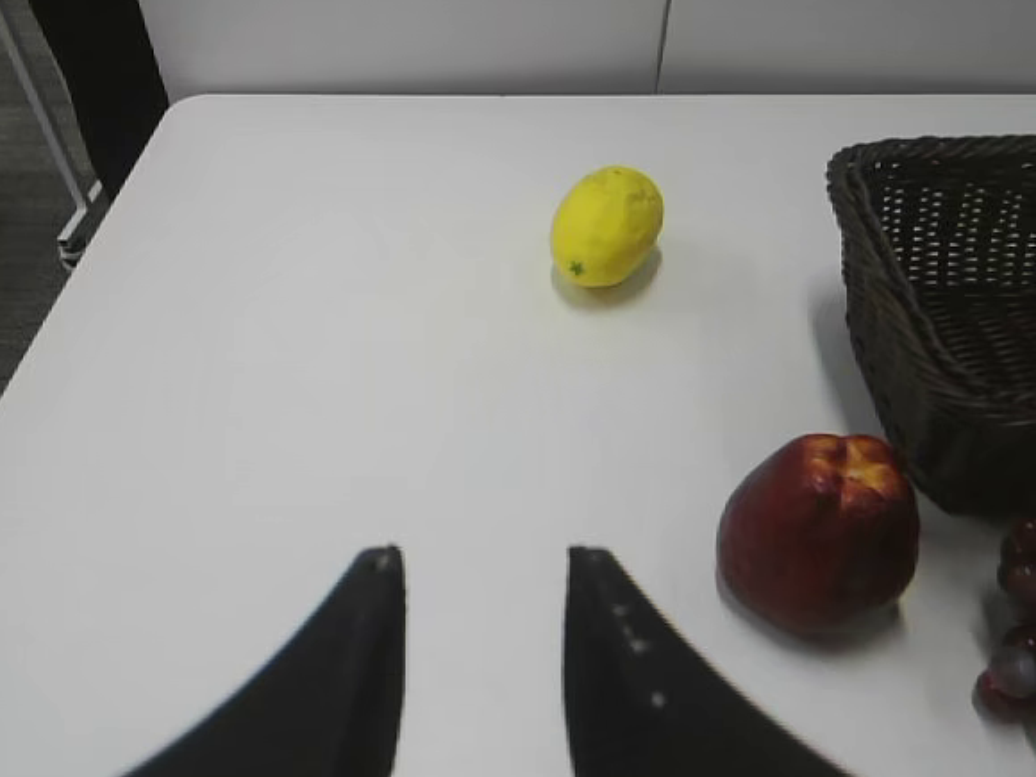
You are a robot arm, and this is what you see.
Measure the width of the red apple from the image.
8.1 centimeters
